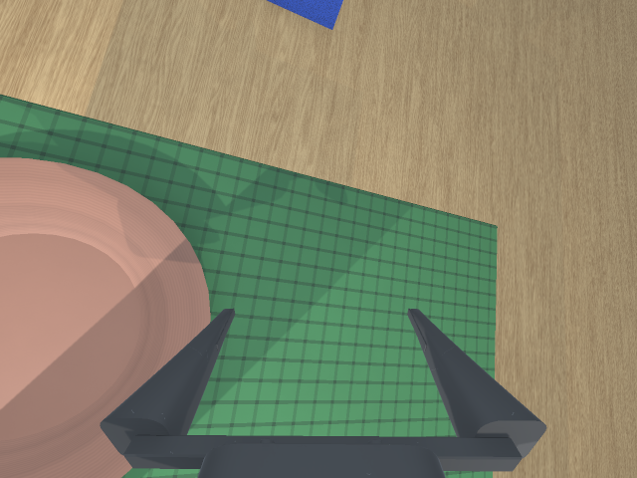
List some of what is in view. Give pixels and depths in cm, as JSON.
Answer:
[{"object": "plate", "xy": [84, 313], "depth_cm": 15.6}]

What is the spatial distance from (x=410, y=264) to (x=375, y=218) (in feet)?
0.19

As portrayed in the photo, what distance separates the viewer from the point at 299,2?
1.04 metres

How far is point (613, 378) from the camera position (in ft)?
4.76

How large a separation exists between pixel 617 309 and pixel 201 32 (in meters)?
2.82

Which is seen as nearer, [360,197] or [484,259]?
[360,197]

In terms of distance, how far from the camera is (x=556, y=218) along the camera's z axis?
4.815 feet

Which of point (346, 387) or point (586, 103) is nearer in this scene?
point (346, 387)

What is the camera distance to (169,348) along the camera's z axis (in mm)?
161

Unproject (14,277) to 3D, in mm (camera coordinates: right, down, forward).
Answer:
(-191, 24, 148)

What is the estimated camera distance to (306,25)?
3.605ft

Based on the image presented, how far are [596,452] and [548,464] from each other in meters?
0.40

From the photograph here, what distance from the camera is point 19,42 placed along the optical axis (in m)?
0.77

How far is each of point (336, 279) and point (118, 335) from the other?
0.16 m

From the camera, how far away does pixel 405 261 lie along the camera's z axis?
0.24m

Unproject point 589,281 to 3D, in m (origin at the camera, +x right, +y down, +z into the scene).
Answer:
(1.718, 0.268, 1.491)

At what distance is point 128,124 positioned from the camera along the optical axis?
2.750 ft

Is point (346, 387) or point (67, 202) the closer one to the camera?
point (67, 202)
